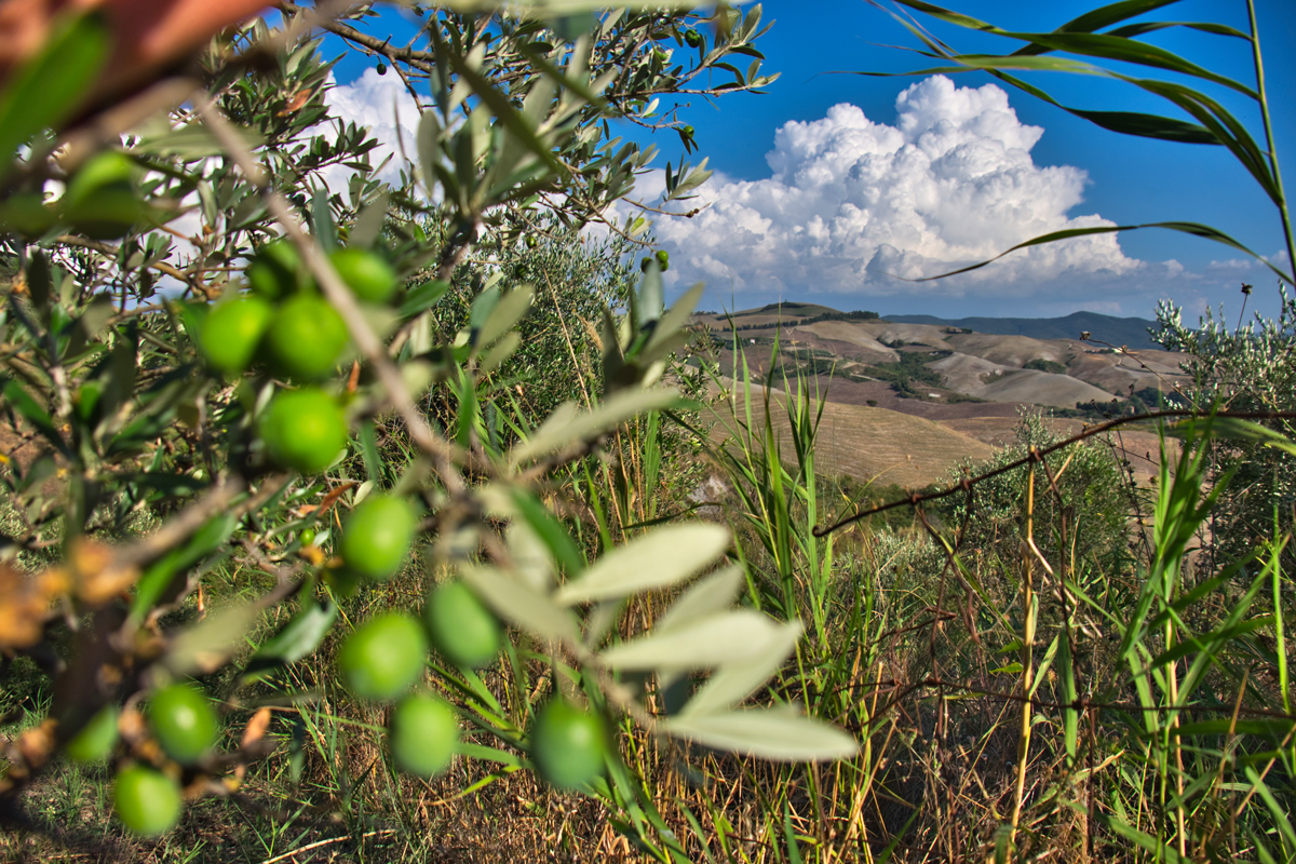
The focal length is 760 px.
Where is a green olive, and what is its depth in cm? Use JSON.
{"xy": [568, 745], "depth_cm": 18.1}
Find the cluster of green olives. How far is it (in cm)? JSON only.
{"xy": [293, 343], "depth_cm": 18.1}
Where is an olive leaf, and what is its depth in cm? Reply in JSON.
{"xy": [648, 563], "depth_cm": 18.0}
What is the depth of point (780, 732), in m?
0.18
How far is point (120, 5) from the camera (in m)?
0.17
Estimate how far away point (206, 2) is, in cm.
17.7
